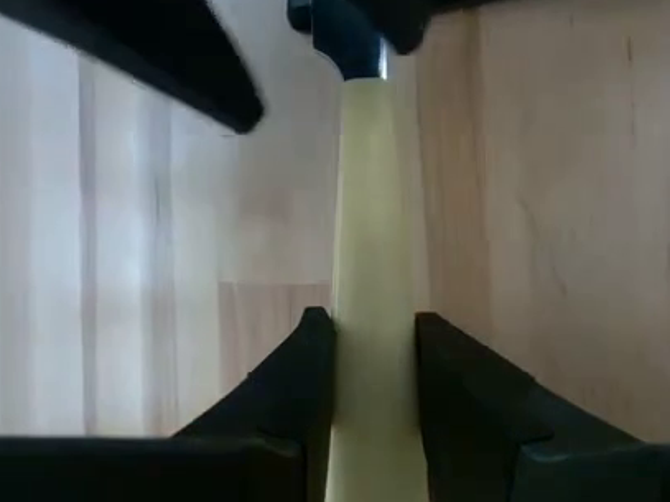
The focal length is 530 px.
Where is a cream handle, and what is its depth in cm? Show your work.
Location: (377, 469)
Opposite edges: (333, 311), (412, 311)
Span in pixels = 412 - 333 = 79 px
Physical span ≈ 1.5 cm
Depth = focal length × physical span / span in pixels = 530 × 1.5 / 79 = 10.1 cm
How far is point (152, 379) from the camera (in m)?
0.193
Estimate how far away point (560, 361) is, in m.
0.106
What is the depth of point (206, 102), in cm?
12.3
